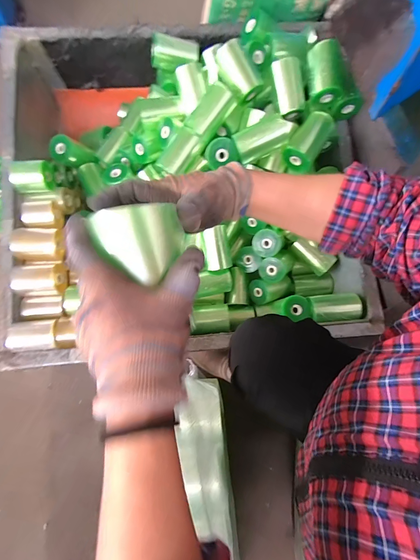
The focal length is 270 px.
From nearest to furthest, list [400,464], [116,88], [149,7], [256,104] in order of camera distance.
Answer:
[400,464], [256,104], [116,88], [149,7]

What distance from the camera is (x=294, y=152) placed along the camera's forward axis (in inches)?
23.46

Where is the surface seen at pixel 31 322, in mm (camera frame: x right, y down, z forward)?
(-373, 92, 565)

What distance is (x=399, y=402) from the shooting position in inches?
7.51

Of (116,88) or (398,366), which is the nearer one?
(398,366)

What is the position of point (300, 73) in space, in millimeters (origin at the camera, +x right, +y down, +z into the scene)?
(205, -462, 639)

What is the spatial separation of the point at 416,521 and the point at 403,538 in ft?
0.043

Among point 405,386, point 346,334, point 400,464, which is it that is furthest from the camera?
point 346,334

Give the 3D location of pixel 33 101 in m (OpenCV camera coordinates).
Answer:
(-0.498, -0.498, 0.794)

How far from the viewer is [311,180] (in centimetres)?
31.6

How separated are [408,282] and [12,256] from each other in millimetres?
702

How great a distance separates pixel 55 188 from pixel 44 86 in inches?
14.80

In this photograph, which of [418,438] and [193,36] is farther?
[193,36]

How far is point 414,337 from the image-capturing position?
0.712 feet

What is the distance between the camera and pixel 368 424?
196 millimetres

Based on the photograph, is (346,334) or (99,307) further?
(346,334)

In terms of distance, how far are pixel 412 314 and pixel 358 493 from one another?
0.153 metres

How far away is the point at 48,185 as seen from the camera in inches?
25.04

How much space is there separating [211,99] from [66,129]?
0.561 meters

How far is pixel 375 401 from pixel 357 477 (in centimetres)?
5.6

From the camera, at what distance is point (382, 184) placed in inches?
11.75

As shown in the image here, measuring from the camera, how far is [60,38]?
0.699m

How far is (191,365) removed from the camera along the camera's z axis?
2.447 feet
